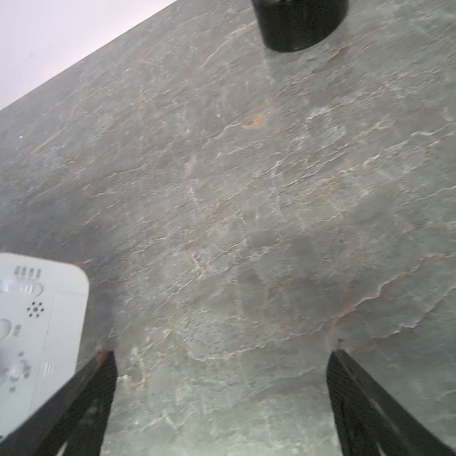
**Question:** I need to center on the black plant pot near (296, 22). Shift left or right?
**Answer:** Right

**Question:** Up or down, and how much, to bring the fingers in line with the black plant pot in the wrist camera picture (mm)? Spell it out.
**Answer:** Up: one hundred thirty-seven millimetres

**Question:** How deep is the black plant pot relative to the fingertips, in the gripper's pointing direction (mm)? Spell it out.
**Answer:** Two hundred thirty-three millimetres

